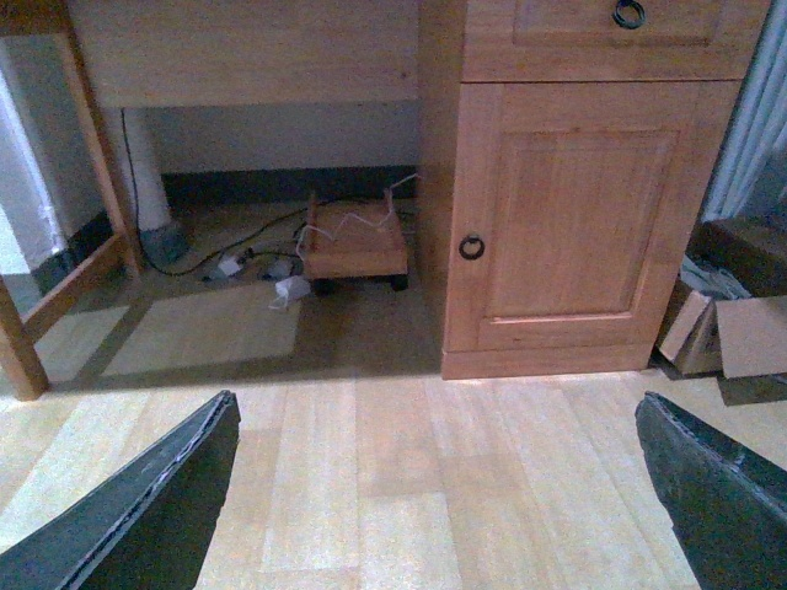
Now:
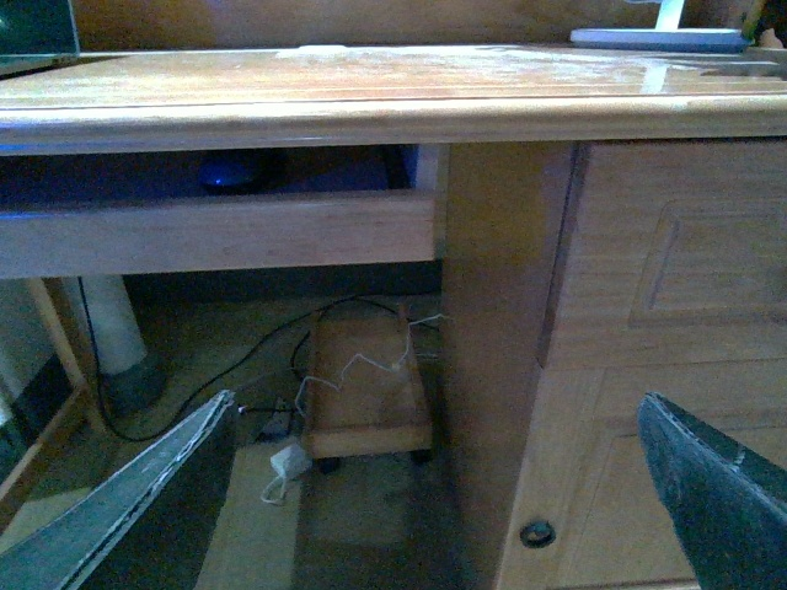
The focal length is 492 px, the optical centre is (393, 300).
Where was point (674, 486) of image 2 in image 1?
on the gripper
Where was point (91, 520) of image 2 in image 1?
on the gripper
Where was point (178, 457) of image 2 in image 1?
on the gripper
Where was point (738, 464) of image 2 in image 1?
on the gripper
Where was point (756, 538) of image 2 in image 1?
on the gripper
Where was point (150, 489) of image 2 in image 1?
on the gripper
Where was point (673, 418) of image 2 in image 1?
on the gripper
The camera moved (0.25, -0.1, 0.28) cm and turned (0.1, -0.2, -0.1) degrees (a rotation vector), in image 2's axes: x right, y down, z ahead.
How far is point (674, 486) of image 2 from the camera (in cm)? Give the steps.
Match in image 1: it moves with the camera, so can't triangulate
Estimated depth: about 8.9 cm
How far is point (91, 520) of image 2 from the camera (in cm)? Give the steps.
Match in image 1: it moves with the camera, so can't triangulate
Estimated depth: about 6.5 cm
